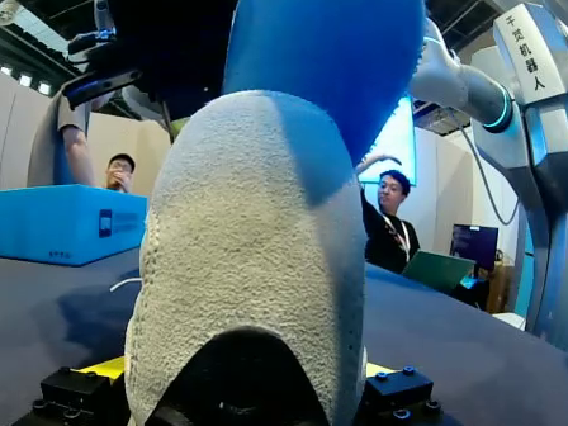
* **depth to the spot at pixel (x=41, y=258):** 32.9 cm.
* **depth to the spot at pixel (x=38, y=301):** 18.1 cm.
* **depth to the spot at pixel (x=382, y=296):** 37.7 cm.
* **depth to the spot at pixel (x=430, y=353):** 18.6 cm.
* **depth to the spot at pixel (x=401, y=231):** 148.4 cm.
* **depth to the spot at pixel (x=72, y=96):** 9.8 cm.
